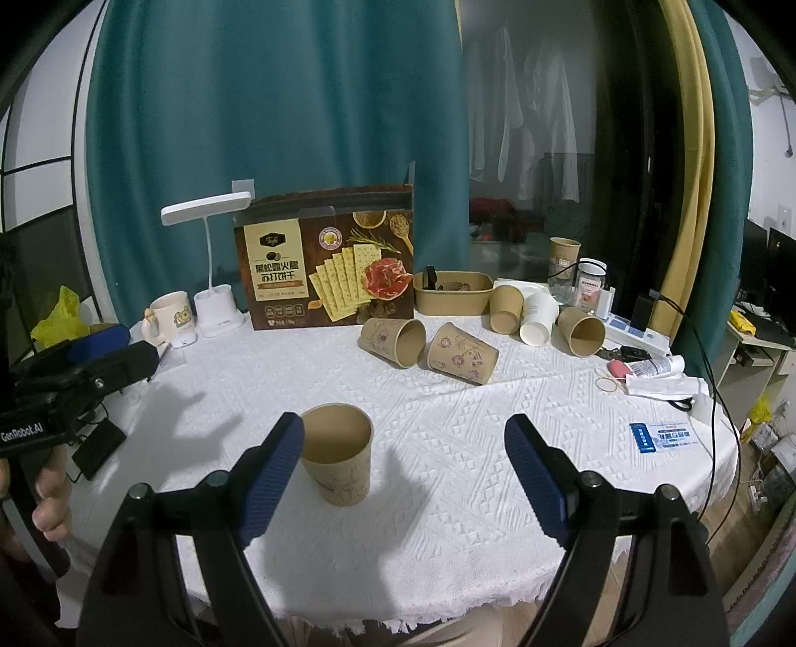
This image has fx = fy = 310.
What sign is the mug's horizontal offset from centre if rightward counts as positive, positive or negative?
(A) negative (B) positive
A
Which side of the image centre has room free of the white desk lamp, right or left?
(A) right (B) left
A
